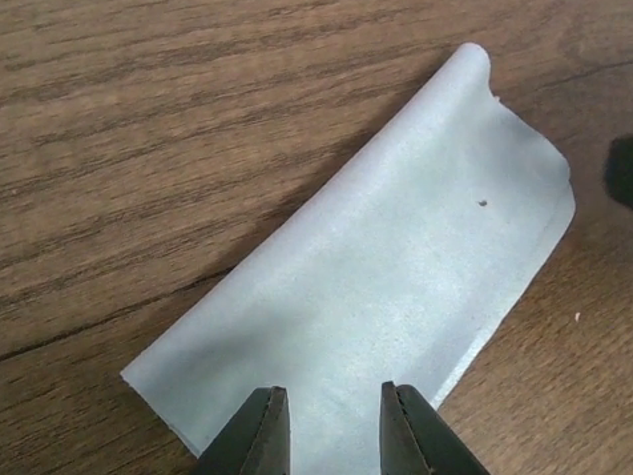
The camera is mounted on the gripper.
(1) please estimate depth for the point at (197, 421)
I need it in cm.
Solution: 11.8 cm
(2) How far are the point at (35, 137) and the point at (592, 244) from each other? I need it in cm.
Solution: 17.0 cm
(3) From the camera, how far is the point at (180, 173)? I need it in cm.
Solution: 13.6 cm
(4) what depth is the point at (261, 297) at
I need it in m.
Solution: 0.126 m
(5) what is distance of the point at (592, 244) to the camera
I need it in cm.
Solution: 17.3 cm
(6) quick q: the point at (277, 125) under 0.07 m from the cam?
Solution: nope
